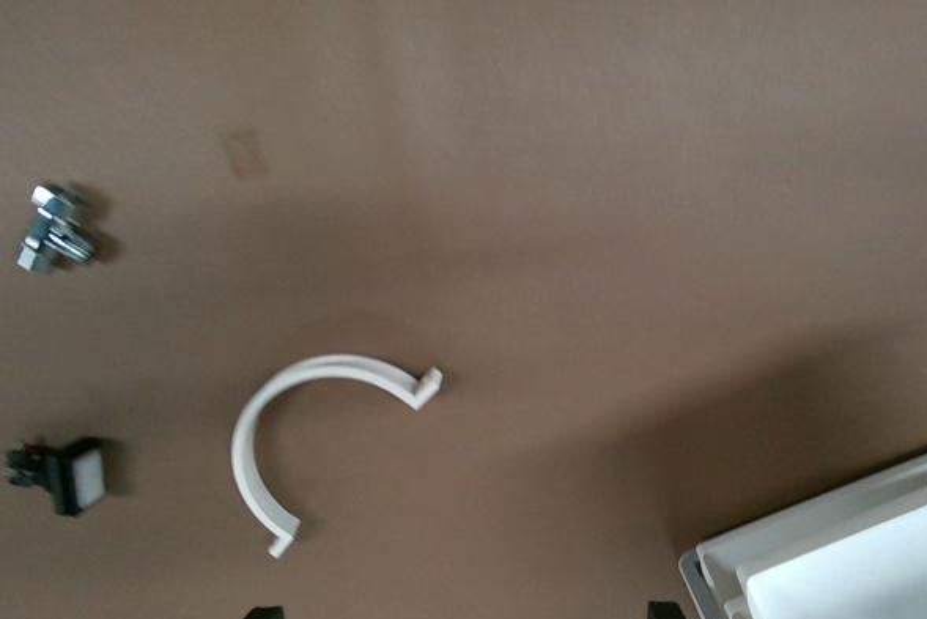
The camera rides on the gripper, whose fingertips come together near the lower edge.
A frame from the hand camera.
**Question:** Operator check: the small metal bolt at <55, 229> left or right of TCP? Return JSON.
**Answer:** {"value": "left"}

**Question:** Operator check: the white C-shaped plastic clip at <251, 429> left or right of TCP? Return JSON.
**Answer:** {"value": "left"}

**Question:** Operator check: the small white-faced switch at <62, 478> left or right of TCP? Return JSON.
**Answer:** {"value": "left"}

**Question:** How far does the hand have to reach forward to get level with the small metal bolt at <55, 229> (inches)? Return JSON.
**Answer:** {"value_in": 9.2}

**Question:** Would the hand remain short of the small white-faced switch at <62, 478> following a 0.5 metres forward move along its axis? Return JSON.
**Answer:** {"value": false}

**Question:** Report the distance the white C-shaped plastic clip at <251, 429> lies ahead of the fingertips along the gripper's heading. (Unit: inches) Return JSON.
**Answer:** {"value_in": 11.4}

